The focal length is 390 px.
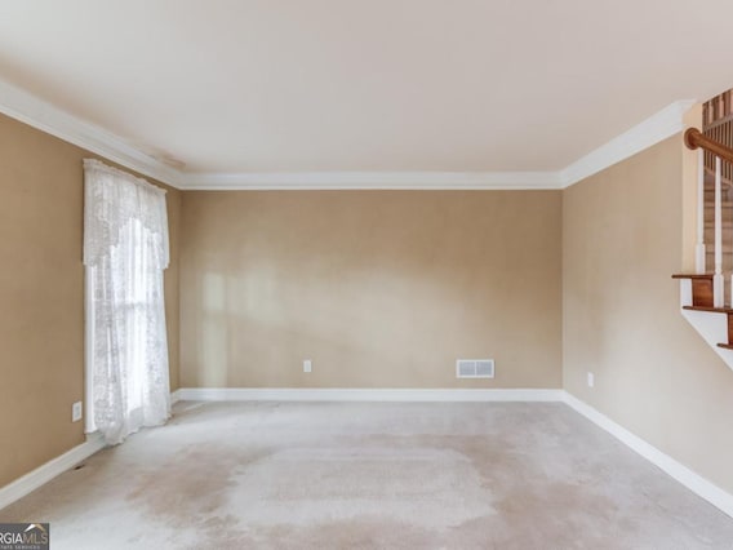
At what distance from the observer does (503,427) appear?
137 inches

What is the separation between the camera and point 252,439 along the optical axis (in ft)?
11.0

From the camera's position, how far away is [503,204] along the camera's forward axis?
4293 mm

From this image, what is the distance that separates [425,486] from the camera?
254 centimetres

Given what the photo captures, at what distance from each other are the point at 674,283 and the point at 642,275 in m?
0.32

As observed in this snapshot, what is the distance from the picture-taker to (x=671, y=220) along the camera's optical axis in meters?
2.64

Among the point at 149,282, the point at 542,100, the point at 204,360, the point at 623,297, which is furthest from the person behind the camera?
the point at 204,360

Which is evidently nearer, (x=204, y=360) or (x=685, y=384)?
(x=685, y=384)

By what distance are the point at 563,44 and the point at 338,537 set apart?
8.93 ft

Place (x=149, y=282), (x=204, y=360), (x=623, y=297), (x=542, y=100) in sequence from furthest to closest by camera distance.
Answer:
(x=204, y=360) > (x=149, y=282) > (x=623, y=297) > (x=542, y=100)

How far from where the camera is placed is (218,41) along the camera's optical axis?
1915 mm

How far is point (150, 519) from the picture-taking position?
2276 mm

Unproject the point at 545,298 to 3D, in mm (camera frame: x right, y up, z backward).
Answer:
(1966, -262, -4252)

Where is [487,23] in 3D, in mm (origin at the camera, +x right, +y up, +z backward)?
(535, 1108, -1721)

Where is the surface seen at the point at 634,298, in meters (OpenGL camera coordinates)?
(2.13, -0.19, -3.04)

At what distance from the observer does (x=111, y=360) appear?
3222 mm

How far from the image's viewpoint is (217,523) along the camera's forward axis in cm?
222

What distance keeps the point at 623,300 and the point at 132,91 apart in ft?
12.7

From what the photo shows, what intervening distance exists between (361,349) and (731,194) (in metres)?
3.48

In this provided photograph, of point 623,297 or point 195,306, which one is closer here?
point 623,297

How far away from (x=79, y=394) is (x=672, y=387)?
14.0 feet

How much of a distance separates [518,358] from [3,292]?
431 cm

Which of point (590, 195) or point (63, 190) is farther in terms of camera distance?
point (590, 195)
